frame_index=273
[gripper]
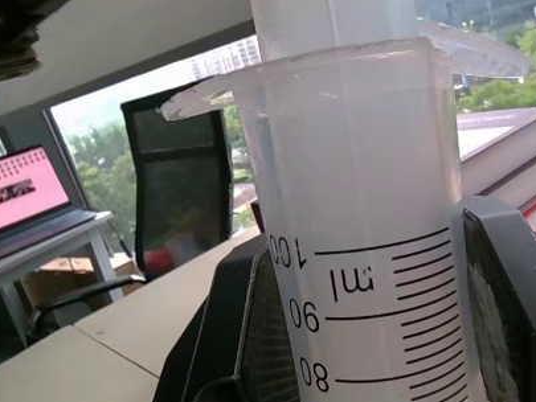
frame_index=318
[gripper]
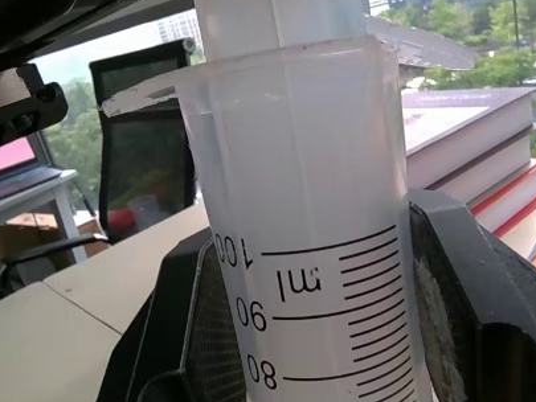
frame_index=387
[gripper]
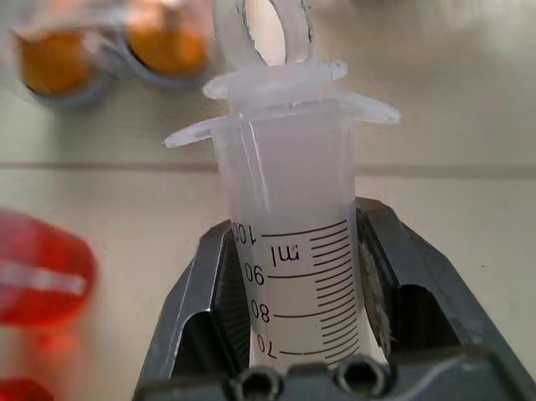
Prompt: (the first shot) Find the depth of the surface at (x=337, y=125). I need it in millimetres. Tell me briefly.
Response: Along the camera's viewing axis, the surface at (x=337, y=125) is 77 mm out.

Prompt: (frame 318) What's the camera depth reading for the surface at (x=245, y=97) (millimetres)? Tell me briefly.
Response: The camera is separated from the surface at (x=245, y=97) by 74 mm.

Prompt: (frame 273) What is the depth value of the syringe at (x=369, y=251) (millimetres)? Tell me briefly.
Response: The range from the camera to the syringe at (x=369, y=251) is 79 mm.

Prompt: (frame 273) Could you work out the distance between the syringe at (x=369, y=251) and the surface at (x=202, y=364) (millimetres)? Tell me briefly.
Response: The syringe at (x=369, y=251) and the surface at (x=202, y=364) are 30 mm apart.

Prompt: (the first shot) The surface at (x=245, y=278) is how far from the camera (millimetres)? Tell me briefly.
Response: Looking through the camera, the surface at (x=245, y=278) is about 83 mm away.

